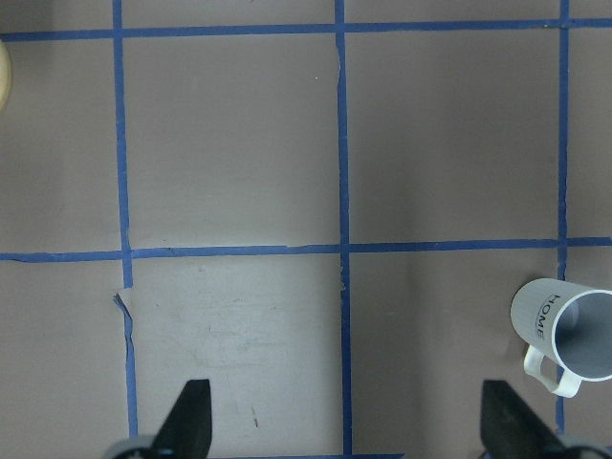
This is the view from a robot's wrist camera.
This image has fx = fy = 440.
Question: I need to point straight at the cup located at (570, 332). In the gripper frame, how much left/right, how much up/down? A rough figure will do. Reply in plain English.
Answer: It's 0.27 meters right and 0.09 meters down.

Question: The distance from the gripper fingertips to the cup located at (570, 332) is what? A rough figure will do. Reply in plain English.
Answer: About 0.43 meters.

